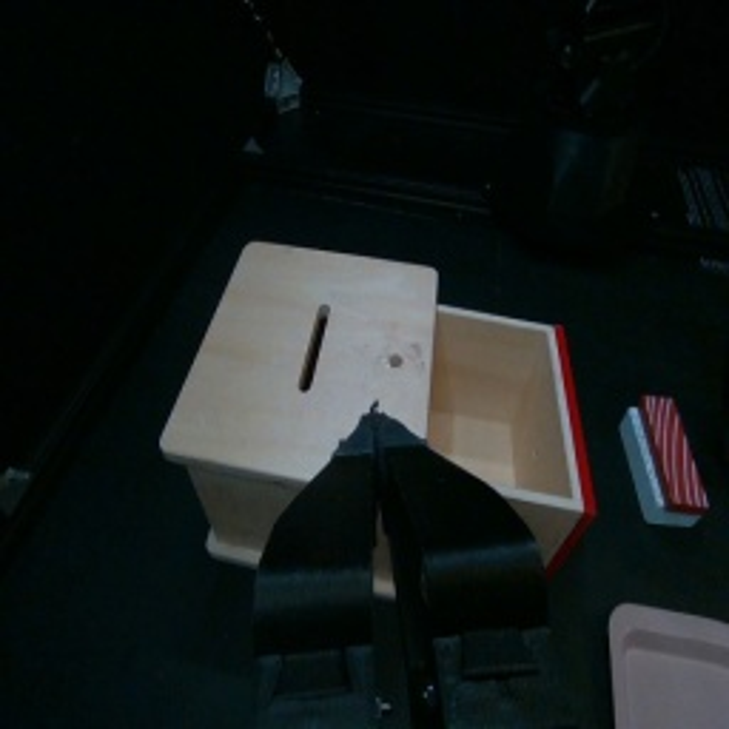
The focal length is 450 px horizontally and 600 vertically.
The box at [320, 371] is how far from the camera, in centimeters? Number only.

28.6

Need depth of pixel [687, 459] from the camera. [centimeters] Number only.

34.6

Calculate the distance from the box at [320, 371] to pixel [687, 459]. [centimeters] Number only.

29.2

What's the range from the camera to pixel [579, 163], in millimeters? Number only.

468

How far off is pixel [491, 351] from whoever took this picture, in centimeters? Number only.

34.3

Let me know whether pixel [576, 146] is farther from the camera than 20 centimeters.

yes

